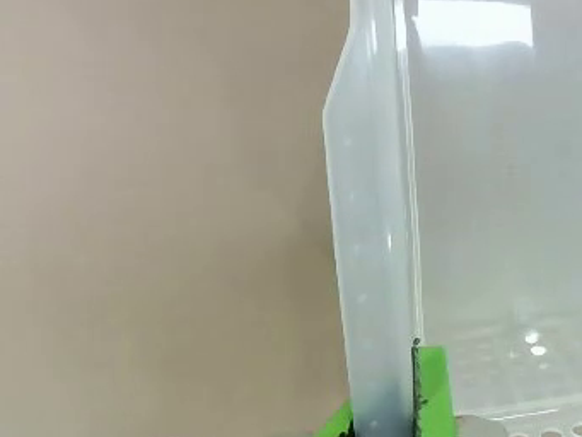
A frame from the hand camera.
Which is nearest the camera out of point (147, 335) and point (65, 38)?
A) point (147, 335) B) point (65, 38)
B)
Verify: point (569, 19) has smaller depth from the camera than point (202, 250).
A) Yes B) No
A)
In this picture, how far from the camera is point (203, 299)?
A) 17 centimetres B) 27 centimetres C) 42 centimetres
B)
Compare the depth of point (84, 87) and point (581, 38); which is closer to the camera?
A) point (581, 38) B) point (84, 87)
A)
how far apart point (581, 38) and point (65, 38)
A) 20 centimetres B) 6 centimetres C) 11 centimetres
A)
